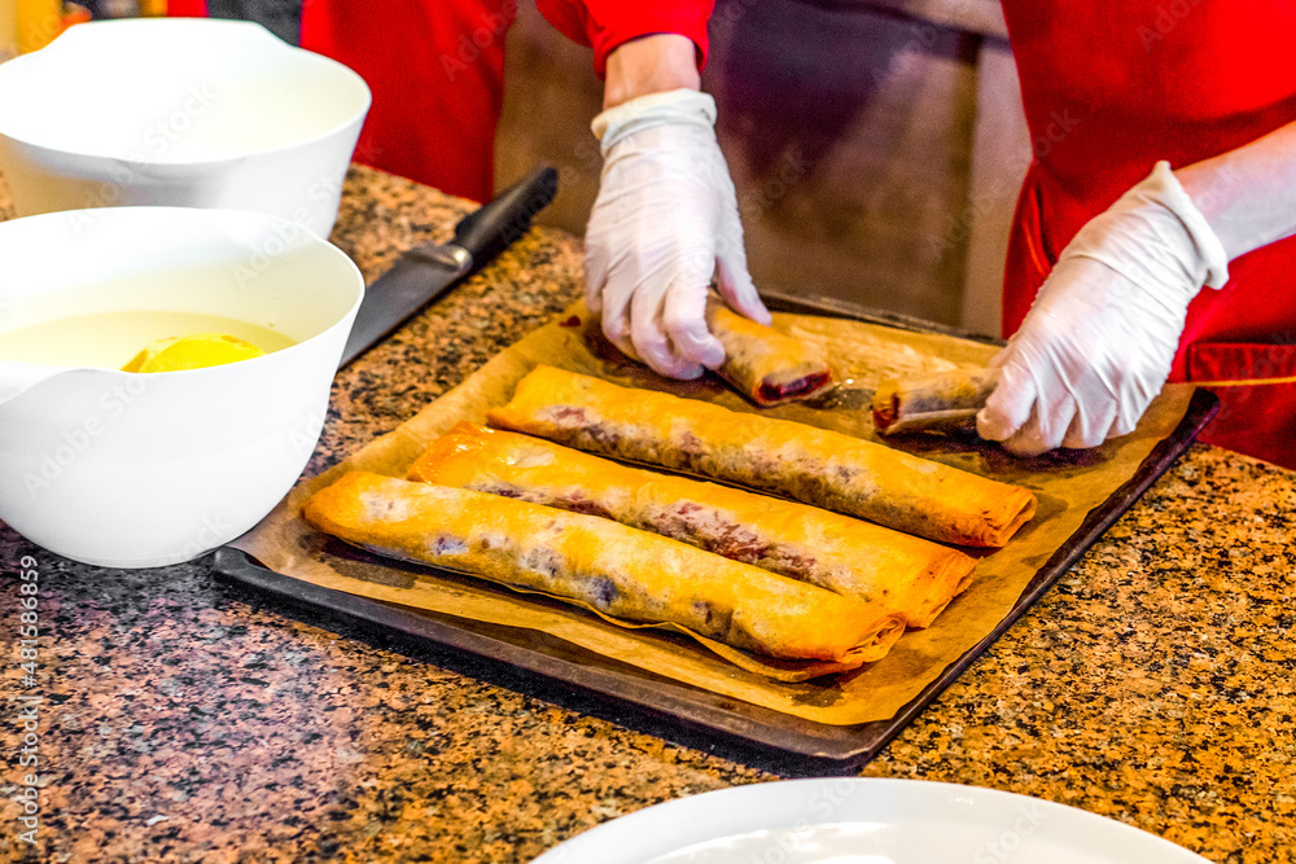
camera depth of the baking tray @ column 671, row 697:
75.2 centimeters.
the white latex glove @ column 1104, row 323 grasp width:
8.1 centimeters.
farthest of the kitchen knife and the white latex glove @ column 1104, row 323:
The kitchen knife.
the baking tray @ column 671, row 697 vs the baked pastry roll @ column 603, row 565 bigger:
The baking tray.
